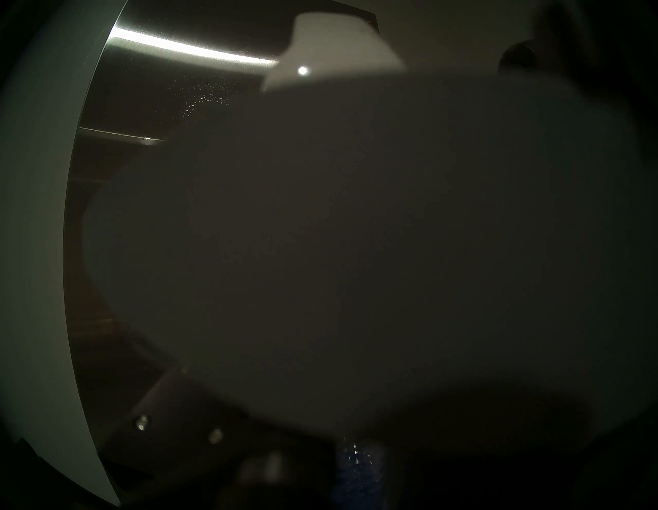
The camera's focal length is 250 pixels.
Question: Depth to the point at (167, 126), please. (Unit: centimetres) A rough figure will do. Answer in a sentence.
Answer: The point at (167, 126) lies at roughly 18 cm from the camera.

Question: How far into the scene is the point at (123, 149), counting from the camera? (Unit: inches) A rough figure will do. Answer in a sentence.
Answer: From the viewpoint of this photo, the point at (123, 149) is 6 in away.

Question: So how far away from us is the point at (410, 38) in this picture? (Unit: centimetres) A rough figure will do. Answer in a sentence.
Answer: Measured from the camera, the point at (410, 38) is 38 cm away.

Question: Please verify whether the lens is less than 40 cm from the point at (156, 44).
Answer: Yes

